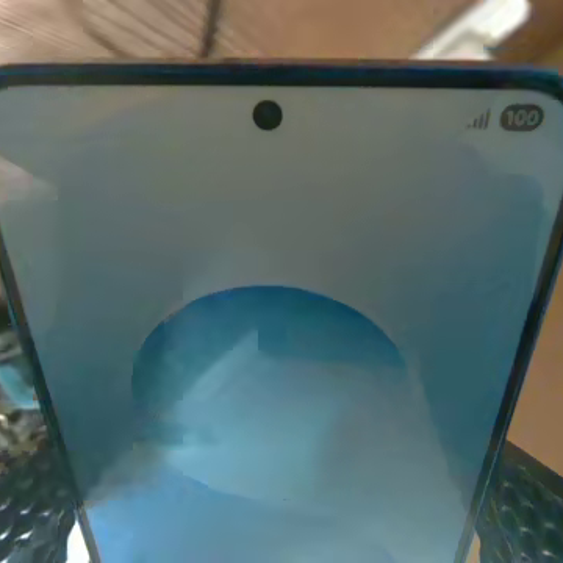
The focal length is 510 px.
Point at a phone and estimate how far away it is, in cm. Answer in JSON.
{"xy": [277, 229], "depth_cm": 6.7}
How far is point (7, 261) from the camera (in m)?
0.070
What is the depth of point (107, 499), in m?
0.092
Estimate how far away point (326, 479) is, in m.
0.089
